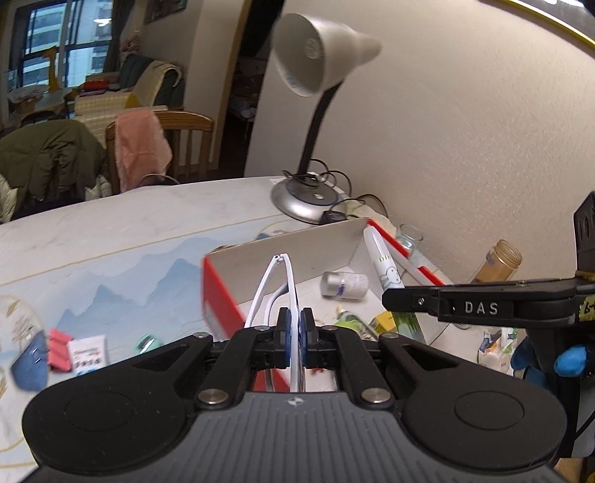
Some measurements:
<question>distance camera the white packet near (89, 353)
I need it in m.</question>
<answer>0.245 metres from the camera.</answer>
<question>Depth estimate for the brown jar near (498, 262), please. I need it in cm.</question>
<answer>37.1 centimetres from the camera.</answer>
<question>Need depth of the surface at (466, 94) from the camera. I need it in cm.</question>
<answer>About 48.0 centimetres.</answer>
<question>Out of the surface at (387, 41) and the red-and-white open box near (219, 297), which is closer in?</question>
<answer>Pretty sure it's the red-and-white open box near (219, 297).</answer>
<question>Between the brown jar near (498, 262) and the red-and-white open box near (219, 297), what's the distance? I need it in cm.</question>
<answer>Best guess: 42.6 centimetres.</answer>
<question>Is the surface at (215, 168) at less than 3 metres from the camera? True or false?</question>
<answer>true</answer>
